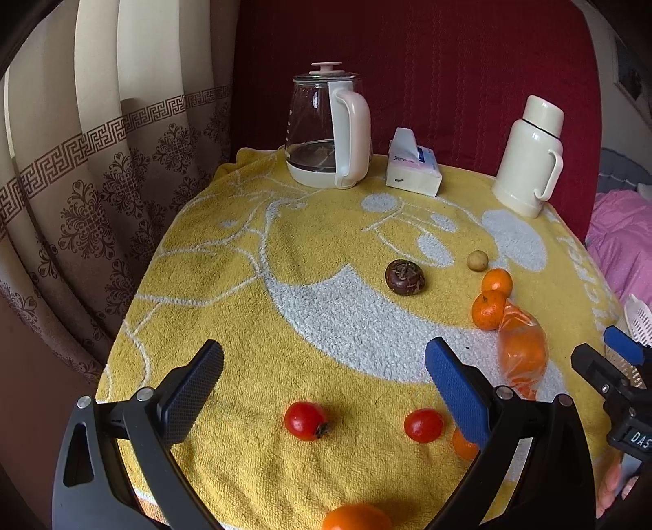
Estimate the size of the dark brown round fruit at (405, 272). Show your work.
True span: about 3.6 cm
Opposite edges: (405, 259), (405, 295)
Span in the image = 295 - 259 = 36 px
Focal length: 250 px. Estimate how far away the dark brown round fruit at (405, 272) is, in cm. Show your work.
Depth = focal length * true span / span in the image = 250 * 3.6 / 36 = 25.0 cm
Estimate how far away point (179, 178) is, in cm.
57.1
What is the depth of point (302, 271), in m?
0.265
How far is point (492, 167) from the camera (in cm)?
76.2
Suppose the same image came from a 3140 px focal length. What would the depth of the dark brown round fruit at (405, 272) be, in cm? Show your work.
Depth = focal length * true span / span in the image = 3140 * 3.6 / 36 = 314.0 cm
